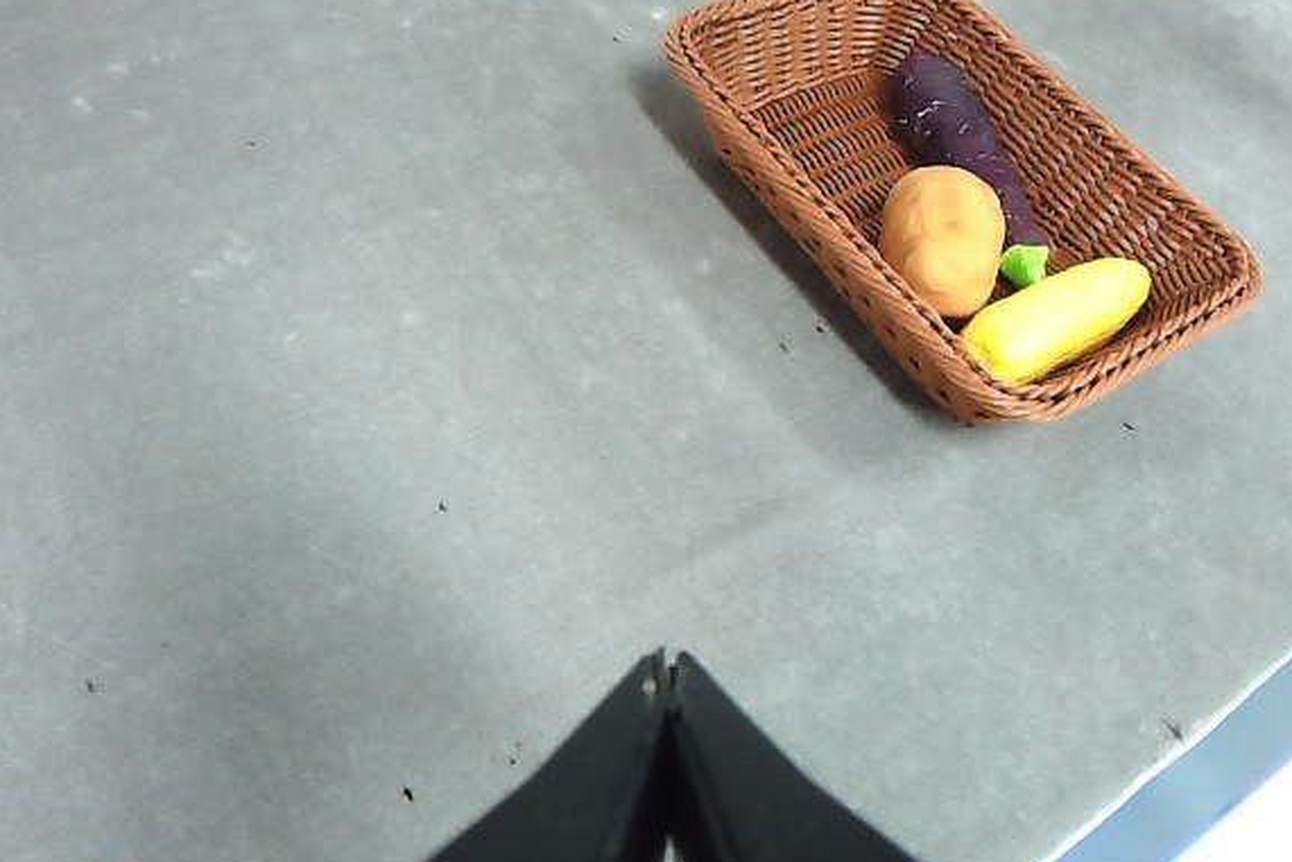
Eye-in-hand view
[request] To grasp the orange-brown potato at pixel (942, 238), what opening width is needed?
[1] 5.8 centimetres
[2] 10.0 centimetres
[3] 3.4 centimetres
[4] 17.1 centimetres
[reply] [1] 5.8 centimetres
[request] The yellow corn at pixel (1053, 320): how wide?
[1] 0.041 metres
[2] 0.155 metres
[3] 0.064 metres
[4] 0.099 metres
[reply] [1] 0.041 metres
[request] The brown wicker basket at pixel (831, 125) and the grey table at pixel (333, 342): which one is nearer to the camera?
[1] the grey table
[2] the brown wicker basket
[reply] [1] the grey table
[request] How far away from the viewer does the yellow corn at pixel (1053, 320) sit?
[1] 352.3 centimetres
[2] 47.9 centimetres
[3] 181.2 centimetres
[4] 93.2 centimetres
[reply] [2] 47.9 centimetres
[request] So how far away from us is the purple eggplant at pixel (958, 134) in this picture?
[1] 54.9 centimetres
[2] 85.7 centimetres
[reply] [1] 54.9 centimetres
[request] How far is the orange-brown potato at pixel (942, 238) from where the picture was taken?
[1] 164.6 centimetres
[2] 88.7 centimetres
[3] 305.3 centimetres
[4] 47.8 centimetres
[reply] [4] 47.8 centimetres
